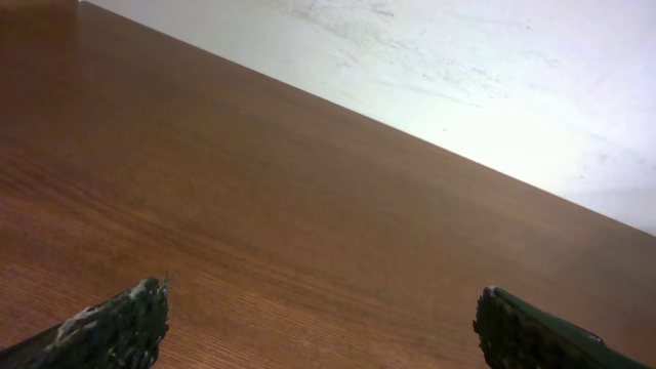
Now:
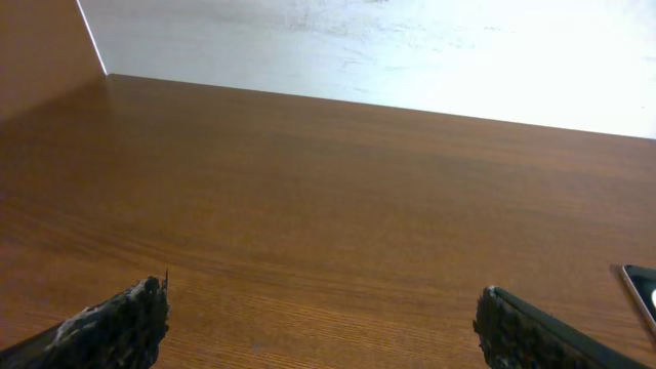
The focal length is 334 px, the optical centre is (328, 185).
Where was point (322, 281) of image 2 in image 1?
[273, 272]
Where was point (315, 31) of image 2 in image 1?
[316, 24]
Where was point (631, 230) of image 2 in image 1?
[553, 282]
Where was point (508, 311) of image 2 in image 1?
on the gripper
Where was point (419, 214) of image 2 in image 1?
[378, 228]
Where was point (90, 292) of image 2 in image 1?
[15, 234]
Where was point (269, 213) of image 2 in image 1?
[231, 193]
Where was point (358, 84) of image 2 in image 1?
[344, 88]
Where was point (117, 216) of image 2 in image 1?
[64, 157]
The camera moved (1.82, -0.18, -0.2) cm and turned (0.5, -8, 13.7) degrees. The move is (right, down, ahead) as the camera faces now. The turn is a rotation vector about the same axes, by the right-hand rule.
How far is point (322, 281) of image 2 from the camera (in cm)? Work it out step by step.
Match in image 1: (273, 272)
Lens distortion: small
Corrected for the turn = (273, 272) rotated by (-0.5, 8, -13.7) degrees = (342, 279)
Disparity in x = 342 - 322 = 20 px
Pixels from centre = 342 - 328 = 14 px
Depth = (focal length * move right - pixels from centre * move ahead) / disparity = (334 * 1.82 - 14 * (-0.2)) / 20 = (607.88 - (-2.8)) / 20 = 610.68 / 20 = 30.5 cm
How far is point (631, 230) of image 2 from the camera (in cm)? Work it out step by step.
Match in image 1: (553, 282)
Lens distortion: small
Corrected for the turn = (553, 282) rotated by (-0.5, 8, -13.7) degrees = (649, 228)
Disparity in x = 649 - 631 = 18 px
Pixels from centre = 649 - 328 = 321 px
Depth = (focal length * move right - pixels from centre * move ahead) / disparity = (334 * 1.82 - 321 * (-0.2)) / 18 = (607.88 - (-64.2)) / 18 = 672.08 / 18 = 37.3 cm
